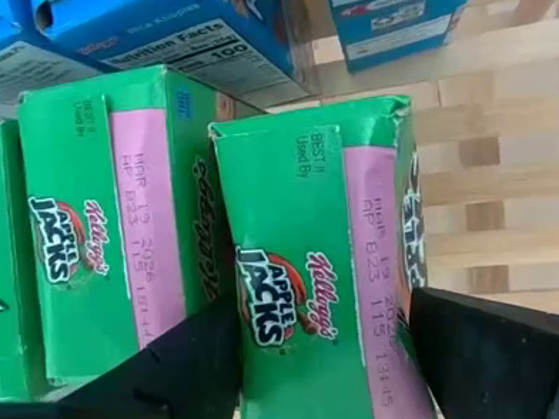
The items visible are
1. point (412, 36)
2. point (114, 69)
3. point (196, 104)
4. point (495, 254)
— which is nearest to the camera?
point (196, 104)

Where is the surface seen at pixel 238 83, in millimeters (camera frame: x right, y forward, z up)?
(-14, 165, 44)

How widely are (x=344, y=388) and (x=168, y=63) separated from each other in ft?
0.33

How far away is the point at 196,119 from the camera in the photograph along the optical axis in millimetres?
107

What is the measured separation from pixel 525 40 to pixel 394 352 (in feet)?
0.51

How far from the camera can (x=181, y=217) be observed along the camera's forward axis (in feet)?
0.33

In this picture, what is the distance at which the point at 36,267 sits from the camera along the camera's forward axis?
0.372 feet

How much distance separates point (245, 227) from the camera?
0.09 m

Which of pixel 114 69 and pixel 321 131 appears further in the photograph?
pixel 114 69

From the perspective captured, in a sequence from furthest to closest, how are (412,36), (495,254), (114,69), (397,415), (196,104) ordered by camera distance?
(495,254) → (412,36) → (114,69) → (196,104) → (397,415)

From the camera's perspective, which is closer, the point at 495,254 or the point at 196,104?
the point at 196,104

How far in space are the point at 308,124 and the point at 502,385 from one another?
0.182ft

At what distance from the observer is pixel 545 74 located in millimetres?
183

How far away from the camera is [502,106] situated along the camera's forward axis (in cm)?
18.8

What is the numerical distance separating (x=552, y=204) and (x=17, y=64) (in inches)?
7.56

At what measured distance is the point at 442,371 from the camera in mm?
85

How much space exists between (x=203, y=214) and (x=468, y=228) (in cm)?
13.0

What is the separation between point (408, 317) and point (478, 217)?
0.359 ft

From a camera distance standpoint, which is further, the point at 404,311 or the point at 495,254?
the point at 495,254

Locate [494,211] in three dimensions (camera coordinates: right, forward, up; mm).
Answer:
(89, 190, -1)

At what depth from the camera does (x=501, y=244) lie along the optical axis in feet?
0.62

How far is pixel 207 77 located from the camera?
15.3 cm

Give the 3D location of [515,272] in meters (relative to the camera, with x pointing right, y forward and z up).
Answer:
(0.098, 0.189, -0.026)
